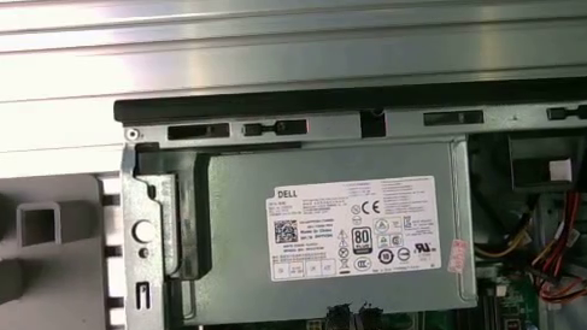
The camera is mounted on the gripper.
<question>I'd like to know the width of the white label. Give it in m. Digits only.</question>
<answer>0.042</answer>
<question>How long is the white label at its longest point? Give it in m. Digits only.</question>
<answer>0.077</answer>
<question>Say the depth of the grey fixture. Give it in m. Digits only.</question>
<answer>0.359</answer>
<question>Now find how far the white label @ (354, 228) is from the small pink sticker @ (459, 254). Give it in m. Digits only.</question>
<answer>0.049</answer>
